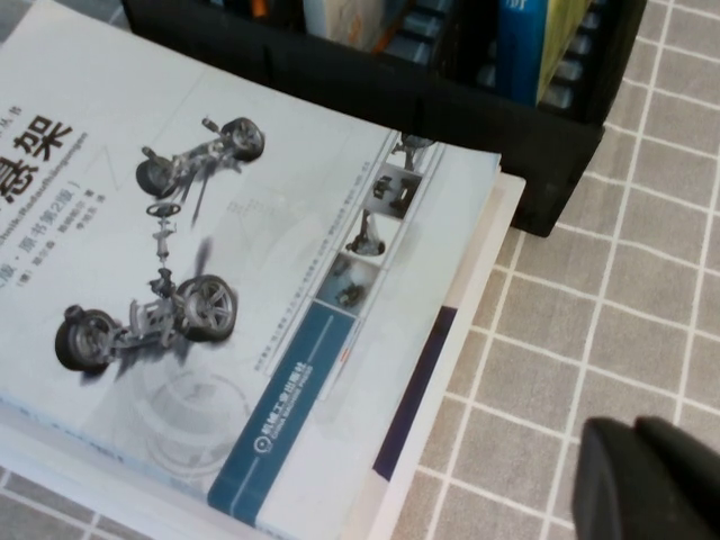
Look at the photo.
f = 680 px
Operator: I'm checking: the spot at pixel (251, 101) further than 10 centimetres from the camera?
Robot: Yes.
Operator: If I'm looking through this camera, how far away is the white book at (226, 271) (cm)?
Robot: 30.9 centimetres.
Operator: The spot at pixel (314, 48): less than 50 centimetres from camera?
Robot: Yes.
Operator: What's the distance from my viewpoint to the spot at pixel (714, 147) (cm)?
Robot: 41.9 centimetres.
Operator: How far away does the spot at pixel (392, 493) sit from the point where this was shot (cm)?
Robot: 28.3 centimetres.
Operator: Of the spot at pixel (170, 421) and the spot at pixel (122, 164), which is a longer way from the camera?
Robot: The spot at pixel (122, 164).
